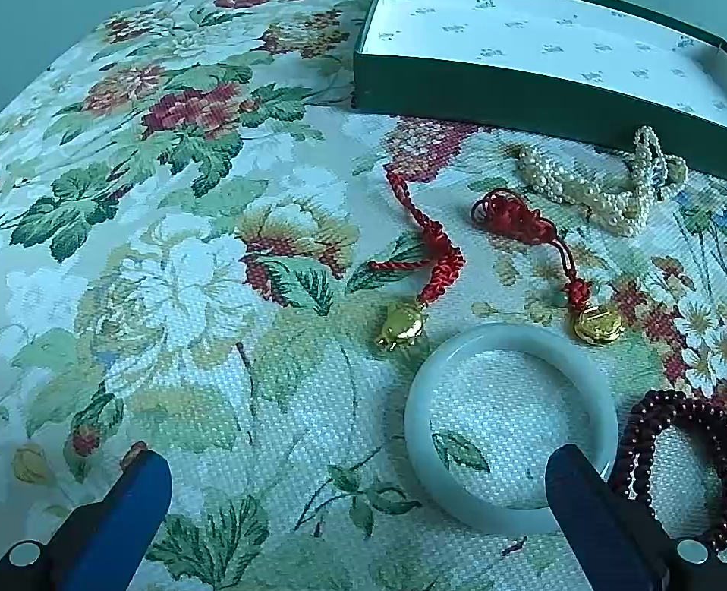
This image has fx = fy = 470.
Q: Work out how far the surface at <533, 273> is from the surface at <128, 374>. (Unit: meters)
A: ~0.157 meters
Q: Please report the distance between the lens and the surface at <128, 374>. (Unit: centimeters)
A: ~15.0 centimeters
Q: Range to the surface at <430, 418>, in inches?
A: ~5.5 inches
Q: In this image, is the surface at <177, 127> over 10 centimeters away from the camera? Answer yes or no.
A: Yes
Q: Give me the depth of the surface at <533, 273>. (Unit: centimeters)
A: ~17.3 centimeters
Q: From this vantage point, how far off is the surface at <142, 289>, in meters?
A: ~0.172 meters
